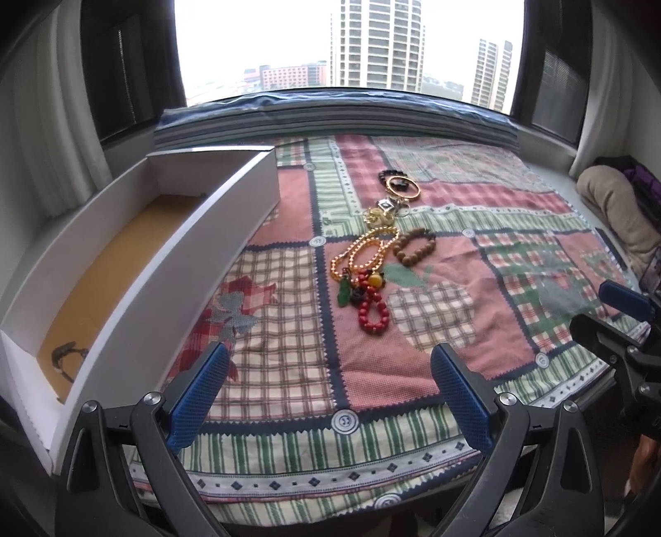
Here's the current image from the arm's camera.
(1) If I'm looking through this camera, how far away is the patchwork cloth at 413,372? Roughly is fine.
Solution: 0.23 meters
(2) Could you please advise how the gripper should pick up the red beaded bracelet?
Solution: Please pinch a few of its beads gently and lift slowly, so that it doesn't snag on the jewellery next to it.
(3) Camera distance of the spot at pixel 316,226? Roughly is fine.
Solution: 0.38 meters
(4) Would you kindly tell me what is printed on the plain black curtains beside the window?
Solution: The curtains beside the window are actually white rather than black.
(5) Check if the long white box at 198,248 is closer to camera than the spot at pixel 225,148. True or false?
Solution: true
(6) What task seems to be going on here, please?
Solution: It looks as though a robot is sorting jewellery, perhaps moving the pieces into the open container.
